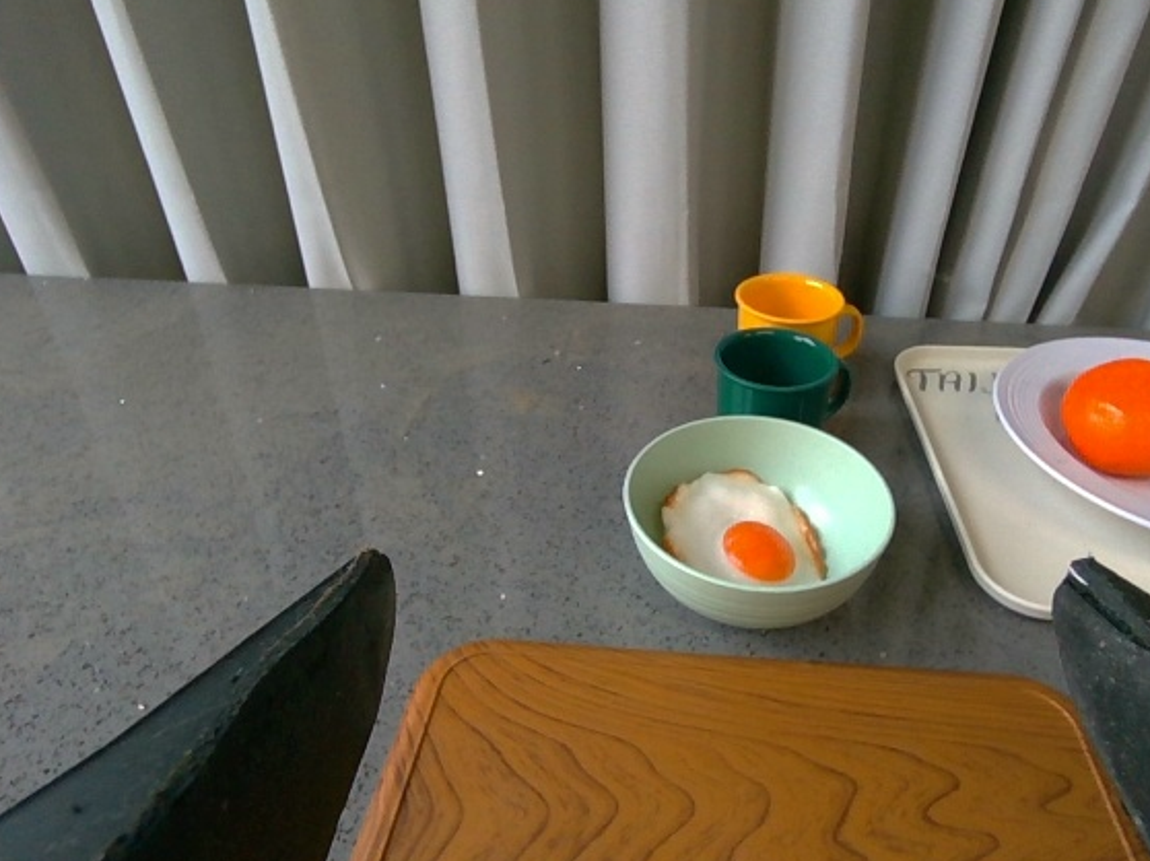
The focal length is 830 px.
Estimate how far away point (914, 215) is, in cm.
63.8
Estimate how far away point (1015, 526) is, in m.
0.463
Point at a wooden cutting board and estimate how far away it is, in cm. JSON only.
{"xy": [747, 775], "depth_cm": 31.8}
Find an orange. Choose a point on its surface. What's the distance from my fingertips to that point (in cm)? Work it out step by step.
Where the fingertips would meet: pixel (715, 579), depth ≈ 10.2 cm
Orange: pixel (1132, 417), depth ≈ 47.1 cm
Forward = object depth − fingertip depth = 47.1 − 10.2 = 36.9 cm
Right of the fingertips ≈ 27.3 cm
Down from the fingertips ≈ -1.5 cm
Total distance = √(forward² + right² + down²) = √(36.9² + 27.3² + (-1.5)²) = 45.9 cm
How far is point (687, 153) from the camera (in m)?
0.609
